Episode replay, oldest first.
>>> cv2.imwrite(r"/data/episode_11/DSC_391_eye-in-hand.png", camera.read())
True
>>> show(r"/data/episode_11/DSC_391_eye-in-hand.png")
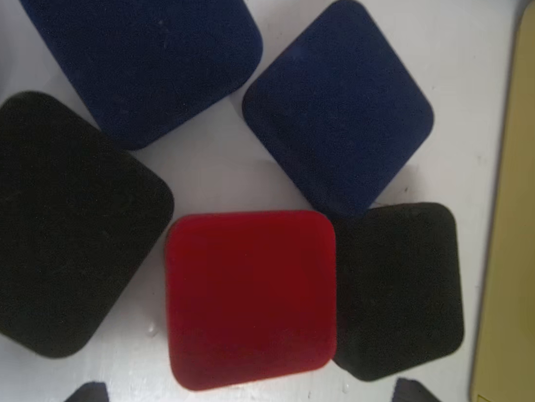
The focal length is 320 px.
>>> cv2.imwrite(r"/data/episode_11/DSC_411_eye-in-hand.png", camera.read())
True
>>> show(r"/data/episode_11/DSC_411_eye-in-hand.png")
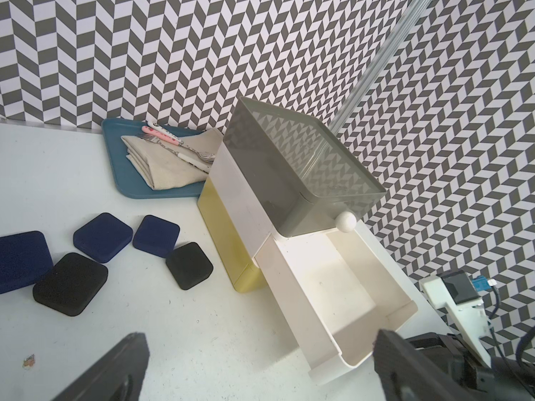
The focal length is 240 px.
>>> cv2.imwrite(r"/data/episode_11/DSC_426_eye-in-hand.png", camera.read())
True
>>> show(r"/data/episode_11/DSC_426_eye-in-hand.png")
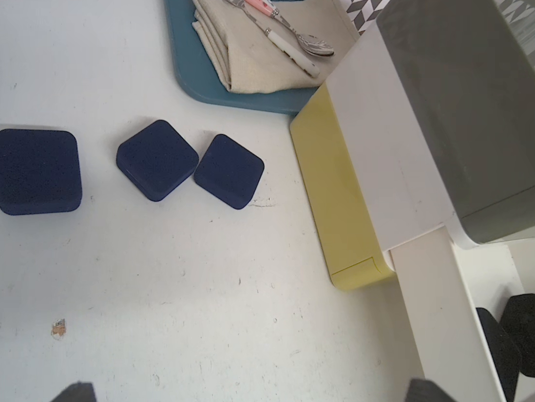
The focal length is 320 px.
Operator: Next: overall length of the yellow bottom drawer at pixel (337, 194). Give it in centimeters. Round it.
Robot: 19
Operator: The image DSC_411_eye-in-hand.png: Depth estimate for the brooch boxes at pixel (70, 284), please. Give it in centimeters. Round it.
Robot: 29
